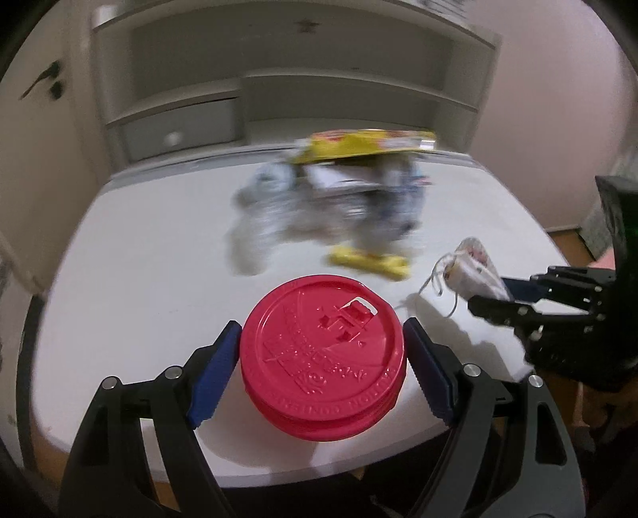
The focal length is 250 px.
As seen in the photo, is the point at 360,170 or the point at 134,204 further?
the point at 134,204

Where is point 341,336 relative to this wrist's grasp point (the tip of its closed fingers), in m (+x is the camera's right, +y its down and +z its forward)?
(0.010, -0.001, -0.028)

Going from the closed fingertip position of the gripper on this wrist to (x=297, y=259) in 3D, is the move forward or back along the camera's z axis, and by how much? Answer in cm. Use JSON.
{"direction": "forward", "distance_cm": 10.8}

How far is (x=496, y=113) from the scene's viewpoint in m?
0.558

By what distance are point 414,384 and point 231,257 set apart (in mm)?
204

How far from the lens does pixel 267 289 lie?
0.704ft

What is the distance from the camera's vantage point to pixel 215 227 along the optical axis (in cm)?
25.8

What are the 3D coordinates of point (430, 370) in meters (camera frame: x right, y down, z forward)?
(0.042, 0.042, 0.079)

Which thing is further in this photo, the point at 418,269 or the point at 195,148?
the point at 195,148

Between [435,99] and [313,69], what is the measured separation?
0.249 m

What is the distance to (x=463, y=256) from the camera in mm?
171

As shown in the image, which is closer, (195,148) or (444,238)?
(444,238)

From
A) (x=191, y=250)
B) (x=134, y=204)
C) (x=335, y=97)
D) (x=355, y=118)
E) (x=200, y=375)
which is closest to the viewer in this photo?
(x=200, y=375)

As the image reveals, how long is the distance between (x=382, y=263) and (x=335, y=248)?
50mm

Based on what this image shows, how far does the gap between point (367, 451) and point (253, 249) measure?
0.691 feet

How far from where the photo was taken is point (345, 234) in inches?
10.47

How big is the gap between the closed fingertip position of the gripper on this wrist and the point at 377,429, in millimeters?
102

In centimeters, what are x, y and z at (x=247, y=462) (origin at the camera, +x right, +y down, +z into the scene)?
(-5.0, 14.1, 12.1)

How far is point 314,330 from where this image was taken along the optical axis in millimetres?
104

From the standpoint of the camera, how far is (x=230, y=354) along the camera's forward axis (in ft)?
0.315

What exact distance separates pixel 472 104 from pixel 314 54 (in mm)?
369

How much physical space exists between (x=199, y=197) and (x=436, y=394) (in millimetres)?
327

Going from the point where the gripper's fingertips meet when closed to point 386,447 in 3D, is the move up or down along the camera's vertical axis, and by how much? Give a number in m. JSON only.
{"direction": "down", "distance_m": 0.105}

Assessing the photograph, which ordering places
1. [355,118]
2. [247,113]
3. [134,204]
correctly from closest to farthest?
[134,204] → [247,113] → [355,118]

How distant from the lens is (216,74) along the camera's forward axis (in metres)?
0.362

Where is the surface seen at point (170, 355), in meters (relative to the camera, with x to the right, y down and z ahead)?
(-0.122, 0.079, 0.163)

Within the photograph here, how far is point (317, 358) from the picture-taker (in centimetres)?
9.4
